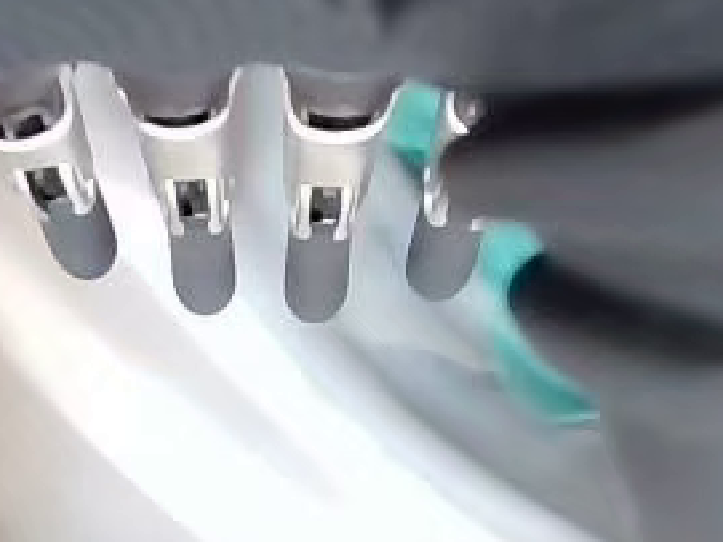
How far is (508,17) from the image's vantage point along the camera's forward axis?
70 millimetres

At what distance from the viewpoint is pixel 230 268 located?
193 millimetres

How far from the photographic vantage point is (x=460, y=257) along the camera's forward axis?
0.584 ft

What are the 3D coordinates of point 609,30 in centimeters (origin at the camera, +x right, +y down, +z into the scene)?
(1.8, -1.7, 6.7)

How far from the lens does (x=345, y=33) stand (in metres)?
0.078

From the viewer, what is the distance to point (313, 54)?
82 millimetres

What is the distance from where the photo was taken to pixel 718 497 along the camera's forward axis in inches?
3.42

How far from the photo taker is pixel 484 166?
80 millimetres

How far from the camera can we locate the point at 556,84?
0.238ft

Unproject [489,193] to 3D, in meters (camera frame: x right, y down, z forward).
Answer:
(0.012, -0.007, 0.081)

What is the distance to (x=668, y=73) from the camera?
0.067 metres

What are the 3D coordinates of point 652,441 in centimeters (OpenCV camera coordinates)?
(3.0, 1.8, 8.8)
